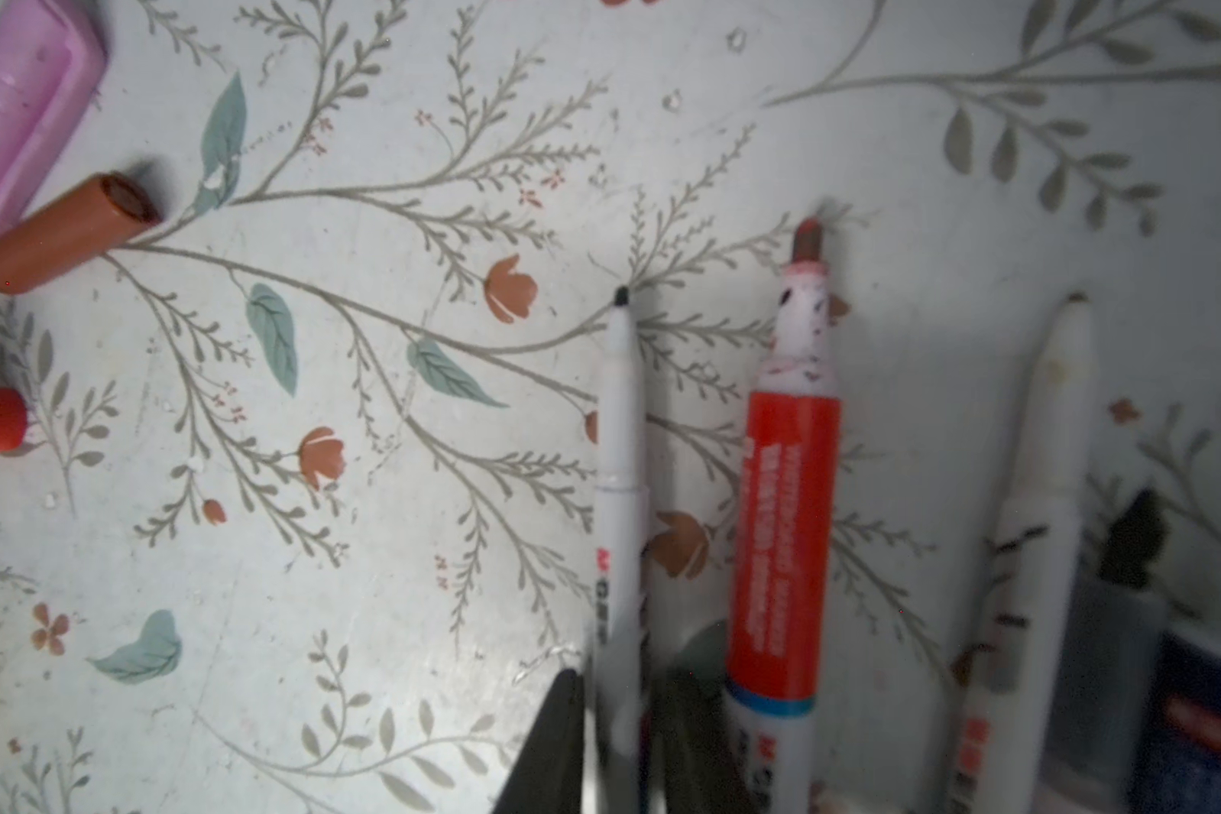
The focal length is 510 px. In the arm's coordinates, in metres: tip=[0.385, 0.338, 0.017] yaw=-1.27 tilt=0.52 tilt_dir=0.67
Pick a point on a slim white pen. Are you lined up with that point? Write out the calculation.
Slim white pen: at (621, 475)
Going straight down, the gripper lands at: (621, 699)
Offset right in the picture ~ 0.002 m
Offset up in the picture ~ 0.039 m
Picture right, in the arm's axes = (cos(yaw), sin(yaw)) = (cos(-1.27), sin(-1.27)) = (0.296, -0.955)
Picture up, in the arm's axes = (-sin(yaw), cos(yaw)) = (0.955, 0.296)
Move = offset right * picture right + offset up * picture up = 0.002 * (0.296, -0.955) + 0.039 * (0.955, 0.296) = (0.038, 0.010) m
New position = tip + move = (0.385, 0.338) + (0.038, 0.010) = (0.423, 0.348) m
Distance to move = sqrt(0.038**2 + 0.010**2) = 0.039 m
Lined up (within 0.02 m)? 0.039 >= 0.02, so no
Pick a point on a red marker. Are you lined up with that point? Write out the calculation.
Red marker: at (789, 516)
Going straight down, the gripper lands at: (621, 699)
Offset right in the picture ~ 0.028 m
Offset up in the picture ~ 0.034 m
Picture right, in the arm's axes = (cos(yaw), sin(yaw)) = (cos(-1.27), sin(-1.27)) = (0.296, -0.955)
Picture up, in the arm's axes = (-sin(yaw), cos(yaw)) = (0.955, 0.296)
Move = offset right * picture right + offset up * picture up = 0.028 * (0.296, -0.955) + 0.034 * (0.955, 0.296) = (0.041, -0.017) m
New position = tip + move = (0.385, 0.338) + (0.041, -0.017) = (0.426, 0.321) m
Distance to move = sqrt(0.041**2 + (-0.017)**2) = 0.044 m
Lined up (within 0.02 m)? 0.044 >= 0.02, so no
